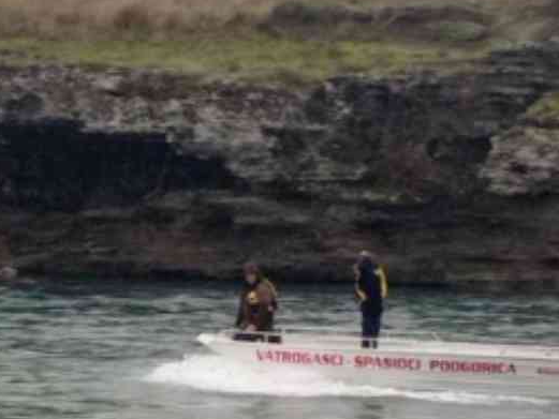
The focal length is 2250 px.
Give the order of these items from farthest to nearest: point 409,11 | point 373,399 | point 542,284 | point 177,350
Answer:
point 409,11 > point 542,284 > point 177,350 > point 373,399

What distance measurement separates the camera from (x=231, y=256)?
5724 centimetres

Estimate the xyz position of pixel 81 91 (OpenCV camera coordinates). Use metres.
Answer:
(-5.31, -3.16, 60.21)

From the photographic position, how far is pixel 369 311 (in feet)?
118

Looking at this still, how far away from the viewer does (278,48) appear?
6561 centimetres

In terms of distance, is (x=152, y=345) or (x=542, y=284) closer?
(x=152, y=345)

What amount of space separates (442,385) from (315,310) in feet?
48.3

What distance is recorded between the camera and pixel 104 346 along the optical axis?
1592 inches

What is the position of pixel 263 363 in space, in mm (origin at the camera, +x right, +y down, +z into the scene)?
(-247, 2371, 34459)

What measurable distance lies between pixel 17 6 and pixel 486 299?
24.7 meters

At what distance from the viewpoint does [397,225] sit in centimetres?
5716

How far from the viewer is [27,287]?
53.7 m

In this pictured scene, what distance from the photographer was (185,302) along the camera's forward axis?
5031cm

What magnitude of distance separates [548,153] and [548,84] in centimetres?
326

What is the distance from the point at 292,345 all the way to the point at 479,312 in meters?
14.2

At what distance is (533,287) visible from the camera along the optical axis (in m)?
55.2

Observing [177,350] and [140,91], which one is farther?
[140,91]

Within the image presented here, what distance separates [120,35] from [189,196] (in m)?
10.8

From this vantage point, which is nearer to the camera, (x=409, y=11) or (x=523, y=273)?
(x=523, y=273)

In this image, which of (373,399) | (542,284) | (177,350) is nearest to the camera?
(373,399)

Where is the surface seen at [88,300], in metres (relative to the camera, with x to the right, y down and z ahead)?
(-4.26, 2.04, 50.16)

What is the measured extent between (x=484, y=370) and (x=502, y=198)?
926 inches

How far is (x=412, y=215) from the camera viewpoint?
57.2 meters
